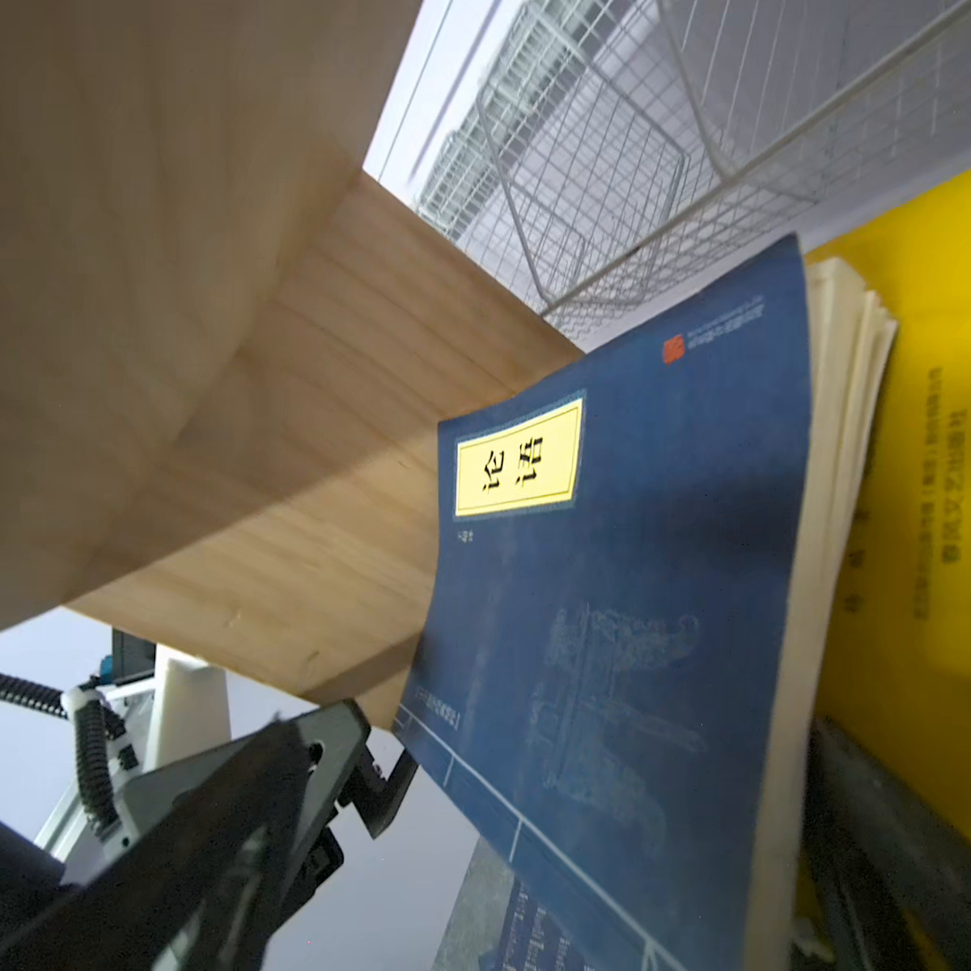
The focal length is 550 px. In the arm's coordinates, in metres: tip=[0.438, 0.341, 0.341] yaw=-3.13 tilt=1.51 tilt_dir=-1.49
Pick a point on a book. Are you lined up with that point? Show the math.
Book: pixel (648, 493)
Where the gripper would land if lowered straight down: (620, 817)
Error right in the image: about 0.035 m
Error up in the image: about 0.045 m
Image right, in the arm's axes = (cos(yaw), sin(yaw)) = (cos(-3.13), sin(-3.13)) = (-1.000, -0.012)
Image up, in the arm's axes = (-sin(yaw), cos(yaw)) = (0.012, -1.000)
Move = error right * image right + error up * image up = 0.035 * (-1.000, -0.012) + 0.045 * (0.012, -1.000) = (-0.034, -0.045) m
New position = tip + move = (0.438, 0.341) + (-0.034, -0.045) = (0.404, 0.296) m
Length of the move = sqrt((-0.034)^2 + (-0.045)^2) = 0.056 m
Lined up (within 0.02 m)? 0.056 >= 0.02, so no
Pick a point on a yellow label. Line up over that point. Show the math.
Yellow label: pixel (514, 463)
Where the gripper would land if lowered straight down: (620, 817)
Error right in the image: about -0.009 m
Error up in the image: about 0.104 m
Image right, in the arm's axes = (cos(yaw), sin(yaw)) = (cos(-3.13), sin(-3.13)) = (-1.000, -0.012)
Image up, in the arm's axes = (-sin(yaw), cos(yaw)) = (0.012, -1.000)
Move = error right * image right + error up * image up = -0.009 * (-1.000, -0.012) + 0.104 * (0.012, -1.000) = (0.010, -0.104) m
New position = tip + move = (0.438, 0.341) + (0.010, -0.104) = (0.448, 0.237) m
Length of the move = sqrt(0.010^2 + (-0.104)^2) = 0.104 m
Lined up before moving (within 0.02 m)? 0.104 >= 0.02, so no
